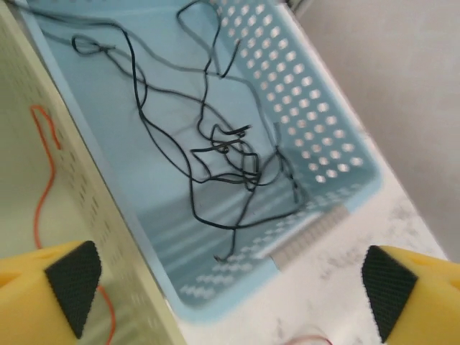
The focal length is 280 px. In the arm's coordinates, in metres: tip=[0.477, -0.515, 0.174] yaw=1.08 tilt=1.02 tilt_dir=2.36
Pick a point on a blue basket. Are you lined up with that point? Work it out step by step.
Blue basket: pixel (336, 169)
Going straight down, the gripper lands at: (152, 283)
Error right in the picture ≈ 0.157 m
Error up in the picture ≈ 0.110 m
Picture right, in the arm's axes = (cos(yaw), sin(yaw)) = (cos(1.08), sin(1.08)) = (0.471, 0.882)
Picture up, in the arm's axes = (-sin(yaw), cos(yaw)) = (-0.882, 0.471)
Move = error right × picture right + error up × picture up = 0.157 × (0.471, 0.882) + 0.110 × (-0.882, 0.471) = (-0.023, 0.190) m
Goal = tip + move = (0.477, -0.515) + (-0.023, 0.190) = (0.454, -0.325) m
Distance to move = √((-0.023)² + 0.190²) = 0.191 m
Lined up (within 0.02 m)? 0.191 ≥ 0.02, so no
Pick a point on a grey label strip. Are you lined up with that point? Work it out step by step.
Grey label strip: pixel (283, 255)
Going straight down, the gripper lands at: (152, 283)
Error right in the picture ≈ 0.064 m
Error up in the picture ≈ 0.015 m
Picture right, in the arm's axes = (cos(yaw), sin(yaw)) = (cos(1.08), sin(1.08)) = (0.471, 0.882)
Picture up, in the arm's axes = (-sin(yaw), cos(yaw)) = (-0.882, 0.471)
Move = error right × picture right + error up × picture up = 0.064 × (0.471, 0.882) + 0.015 × (-0.882, 0.471) = (0.017, 0.064) m
Goal = tip + move = (0.477, -0.515) + (0.017, 0.064) = (0.494, -0.451) m
Distance to move = √(0.017² + 0.064²) = 0.066 m
Lined up (within 0.02 m)? 0.066 ≥ 0.02, so no
